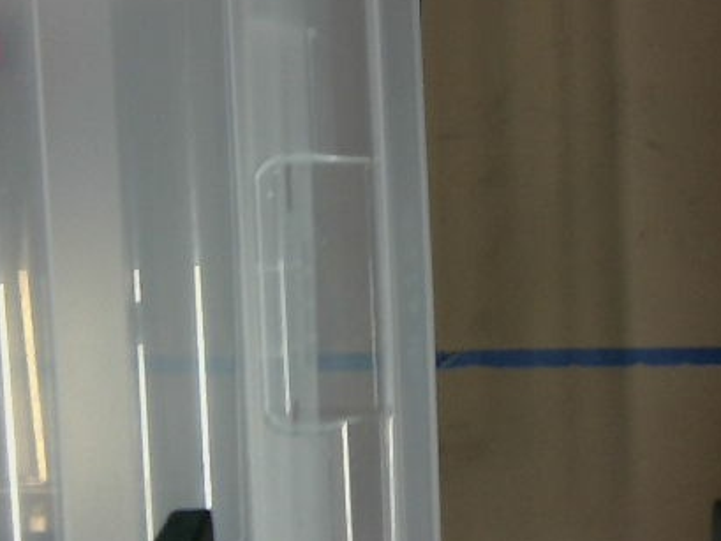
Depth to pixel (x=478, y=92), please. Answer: Maybe 432 millimeters.
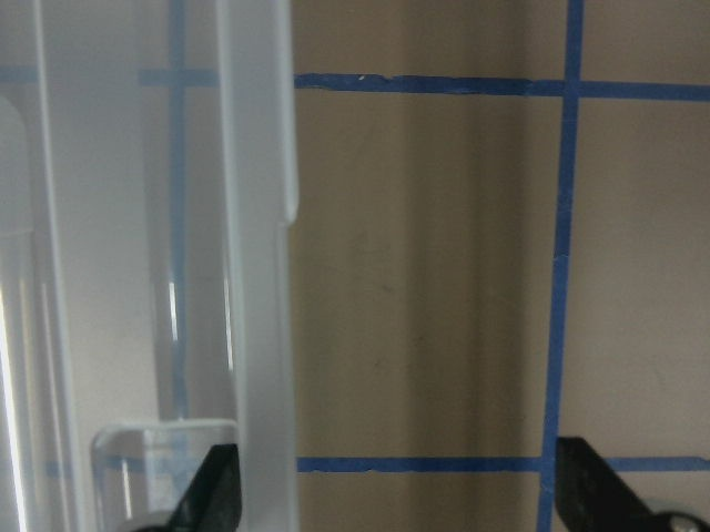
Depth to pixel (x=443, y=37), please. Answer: Maybe 306 millimeters.
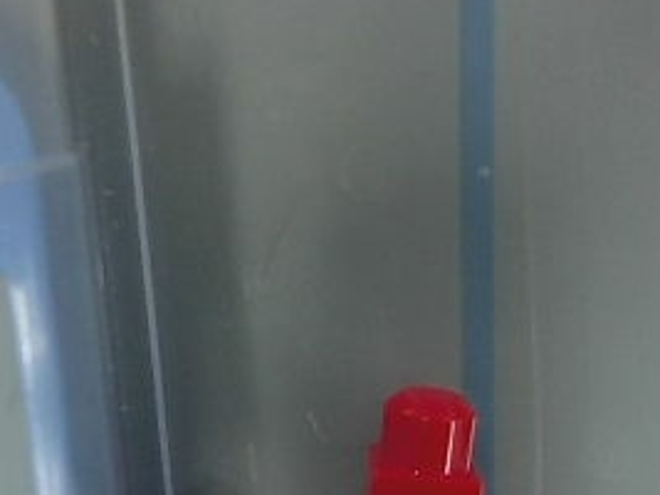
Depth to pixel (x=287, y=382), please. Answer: Maybe 333 millimeters.
